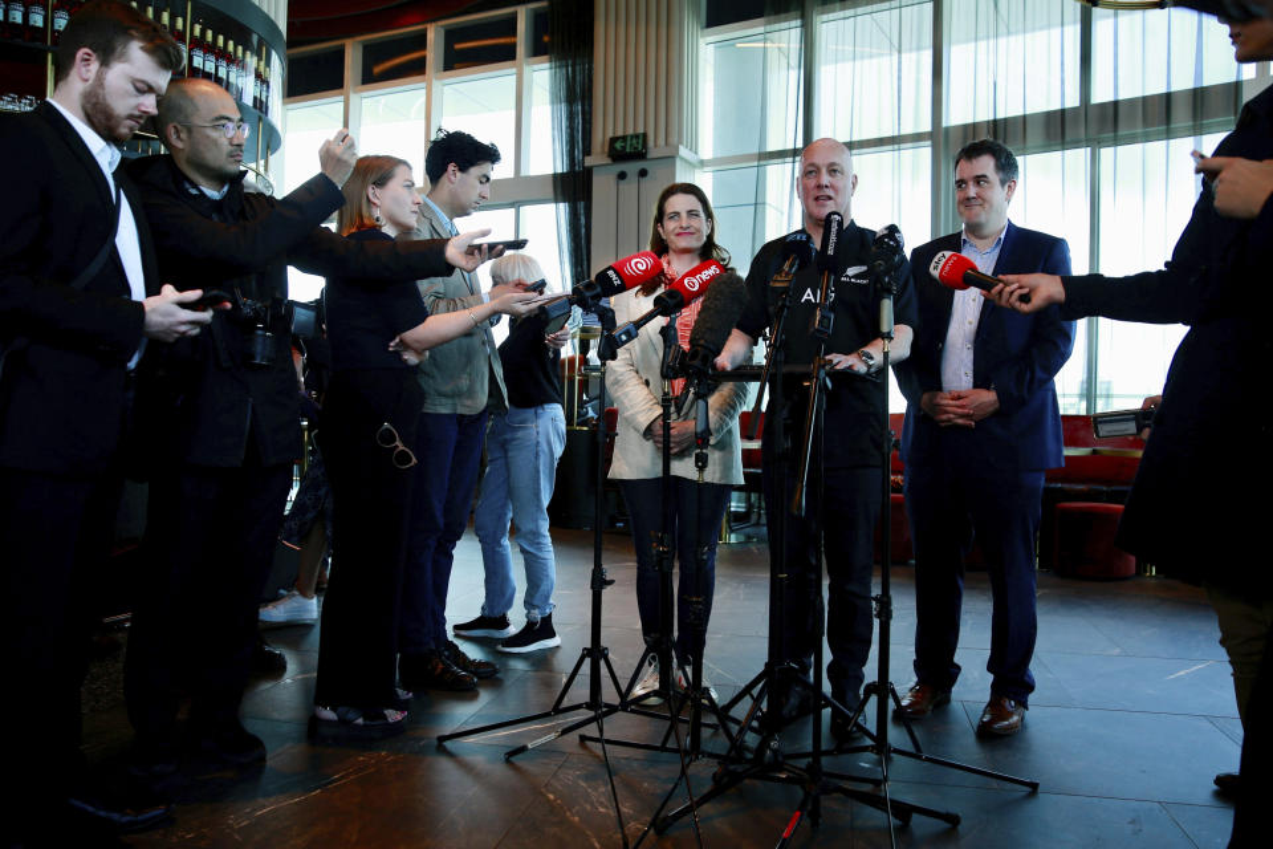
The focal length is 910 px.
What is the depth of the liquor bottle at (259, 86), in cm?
605.1
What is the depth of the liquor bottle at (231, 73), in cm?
581.6
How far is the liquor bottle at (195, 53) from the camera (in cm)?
564.5
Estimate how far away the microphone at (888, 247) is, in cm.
187.6
